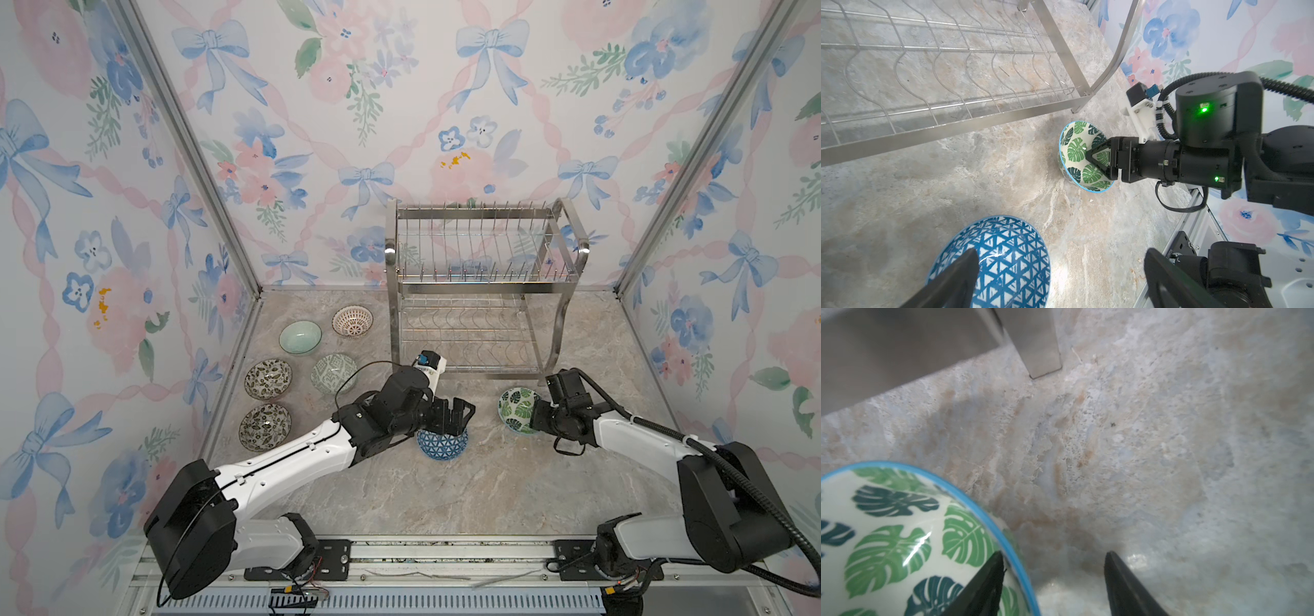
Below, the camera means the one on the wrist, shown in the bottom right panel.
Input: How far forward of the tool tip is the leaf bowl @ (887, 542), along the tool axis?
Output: 6 mm
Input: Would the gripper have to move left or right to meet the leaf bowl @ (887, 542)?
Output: Left
